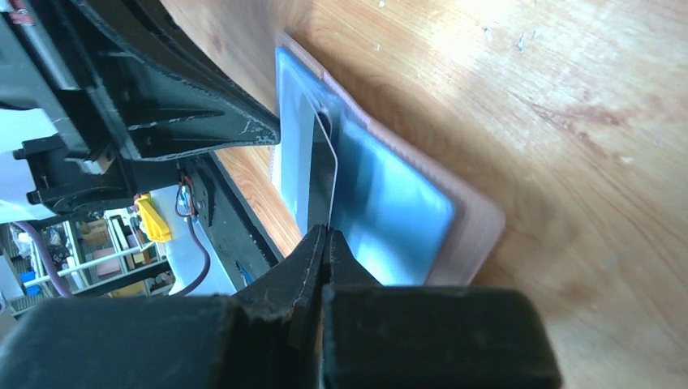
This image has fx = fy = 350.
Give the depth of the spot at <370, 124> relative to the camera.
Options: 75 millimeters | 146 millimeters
146 millimeters

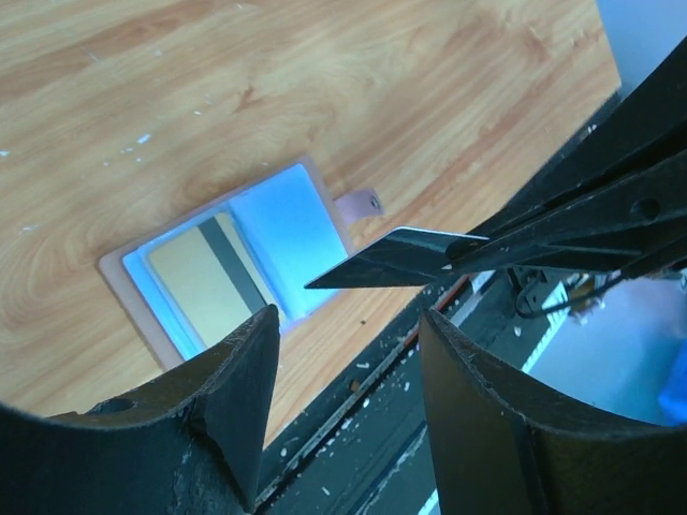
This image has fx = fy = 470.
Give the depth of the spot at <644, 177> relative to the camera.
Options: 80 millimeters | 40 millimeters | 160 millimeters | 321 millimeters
160 millimeters

